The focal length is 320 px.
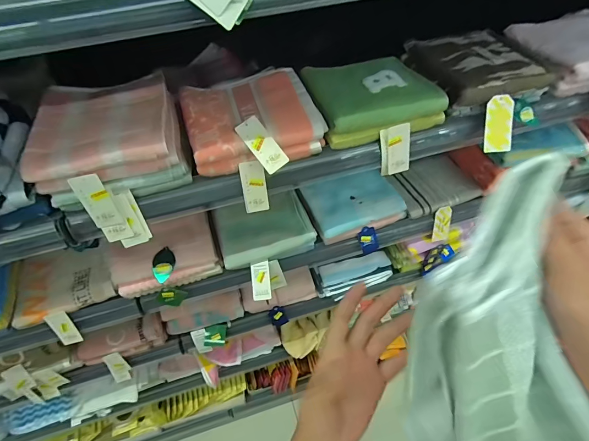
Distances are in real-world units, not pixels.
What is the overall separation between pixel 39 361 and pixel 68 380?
10.5cm

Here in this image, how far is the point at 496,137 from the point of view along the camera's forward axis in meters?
0.510

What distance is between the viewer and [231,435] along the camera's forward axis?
1597mm

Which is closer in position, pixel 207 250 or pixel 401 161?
pixel 401 161

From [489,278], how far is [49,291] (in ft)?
2.469

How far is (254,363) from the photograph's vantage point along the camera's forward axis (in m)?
1.080

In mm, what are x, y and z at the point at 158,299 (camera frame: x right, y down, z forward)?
(-268, 157, 641)

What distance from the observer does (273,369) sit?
1.240m

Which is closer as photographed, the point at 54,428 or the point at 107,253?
the point at 107,253

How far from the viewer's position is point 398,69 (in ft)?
1.764

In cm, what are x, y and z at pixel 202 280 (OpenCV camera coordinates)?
(-18.5, 12.1, 65.2)

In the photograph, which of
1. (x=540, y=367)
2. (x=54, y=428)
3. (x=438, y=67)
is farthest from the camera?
(x=54, y=428)

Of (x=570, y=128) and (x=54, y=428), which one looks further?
(x=54, y=428)

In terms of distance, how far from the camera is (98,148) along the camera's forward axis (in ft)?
1.307

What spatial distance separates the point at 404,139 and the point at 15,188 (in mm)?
533

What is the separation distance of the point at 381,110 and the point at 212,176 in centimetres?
26.3

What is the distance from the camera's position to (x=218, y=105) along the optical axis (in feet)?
1.623

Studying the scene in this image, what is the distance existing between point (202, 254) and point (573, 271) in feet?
1.739

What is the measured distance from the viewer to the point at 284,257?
66.1 cm

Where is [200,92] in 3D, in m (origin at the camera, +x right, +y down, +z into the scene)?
(-0.151, -0.206, 0.521)

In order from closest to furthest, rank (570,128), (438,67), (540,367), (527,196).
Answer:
(527,196) < (540,367) < (438,67) < (570,128)

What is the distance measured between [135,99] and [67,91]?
10.4 centimetres

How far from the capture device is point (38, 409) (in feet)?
3.253
